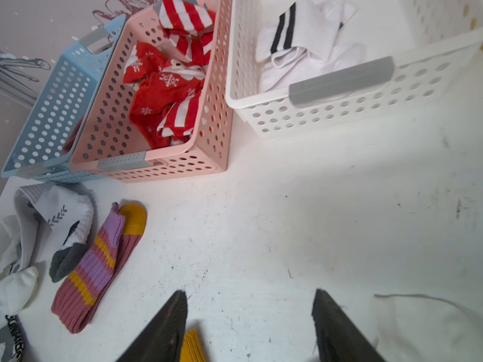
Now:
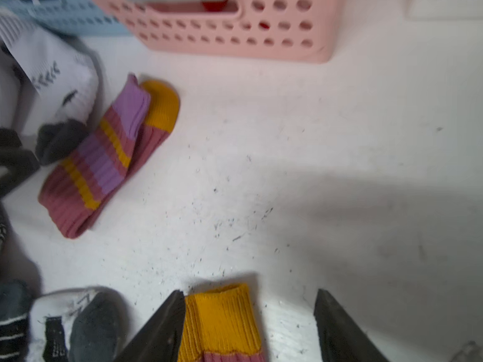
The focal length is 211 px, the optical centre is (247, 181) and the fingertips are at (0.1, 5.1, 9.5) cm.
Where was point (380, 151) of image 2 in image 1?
[260, 216]
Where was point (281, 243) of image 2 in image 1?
[215, 293]
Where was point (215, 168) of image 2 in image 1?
[171, 252]
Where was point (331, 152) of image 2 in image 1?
[235, 224]
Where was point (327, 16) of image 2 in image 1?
[207, 158]
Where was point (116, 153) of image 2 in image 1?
[106, 259]
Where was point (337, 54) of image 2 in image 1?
[231, 165]
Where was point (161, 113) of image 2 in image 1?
[134, 224]
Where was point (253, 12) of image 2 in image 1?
[173, 162]
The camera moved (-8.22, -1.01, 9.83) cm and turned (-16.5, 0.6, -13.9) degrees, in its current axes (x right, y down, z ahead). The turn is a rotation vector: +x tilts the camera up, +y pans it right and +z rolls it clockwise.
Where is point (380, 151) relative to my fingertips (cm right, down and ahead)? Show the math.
Match in image 1: (260, 216)
Lens distortion: small
Without the rotation = (260, 216) rotated by (16.5, -0.6, 13.9) degrees = (256, 157)
Disparity in x = 256 - 380 = -124 px
Pixels from centre = 256 - 247 = 9 px
Depth = (focal length × move right - pixels from centre × move ahead) / disparity = (211 × (-8.22) - 9 × 9.83) / (-124) = (-1734.42 - 88.47) / (-124) = -1822.89 / (-124) = 14.7 cm
Right of the camera ≈ 9.3 cm
Down from the camera ≈ -1.9 cm
From the fingertips = (right, down, depth) - fingertips = (9.3, -1.9, 14.7) - (0.1, 5.1, 9.5) = (9.2, -7.0, 5.2) cm
Would the fingertips close on that exact spot? no
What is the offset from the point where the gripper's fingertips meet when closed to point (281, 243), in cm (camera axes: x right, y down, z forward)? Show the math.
Match in image 1: (215, 293)
Lens distortion: small
Without the rotation = (215, 293) rotated by (16.5, -0.6, 13.9) degrees = (199, 215)
Disparity in x = 199 - 281 = -82 px
Pixels from centre = 199 - 247 = -48 px
Depth = (focal length × move right - pixels from centre × move ahead) / disparity = (211 × (-8.22) - (-48) × 9.83) / (-82) = (-1734.42 - (-471.84)) / (-82) = -1262.58 / (-82) = 15.4 cm
Right of the camera ≈ 2.4 cm
Down from the camera ≈ 4.3 cm
From the fingertips = (right, down, depth) - fingertips = (2.4, 4.3, 15.4) - (0.1, 5.1, 9.5) = (2.3, -0.8, 5.9) cm
Would the fingertips close on that exact spot? no
